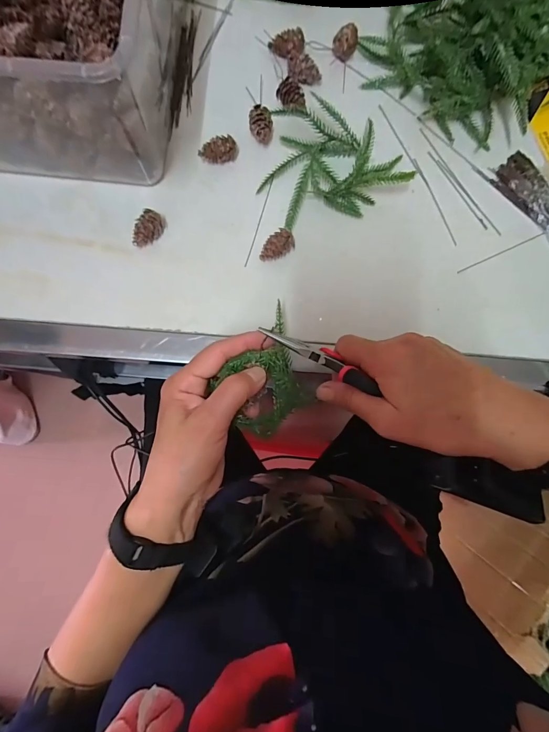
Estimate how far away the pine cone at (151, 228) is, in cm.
34.3
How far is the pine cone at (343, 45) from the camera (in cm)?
37.0
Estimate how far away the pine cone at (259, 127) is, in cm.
35.8
